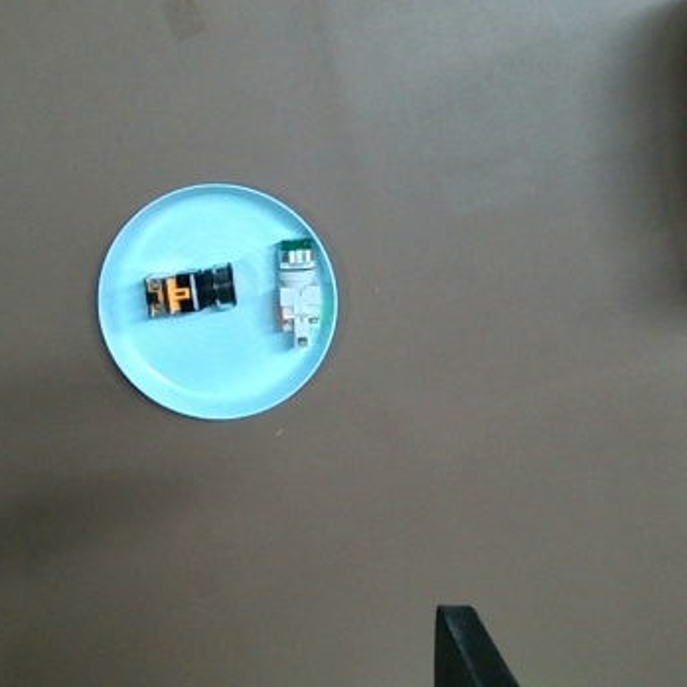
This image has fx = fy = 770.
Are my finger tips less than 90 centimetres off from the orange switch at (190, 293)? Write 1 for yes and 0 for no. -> 1
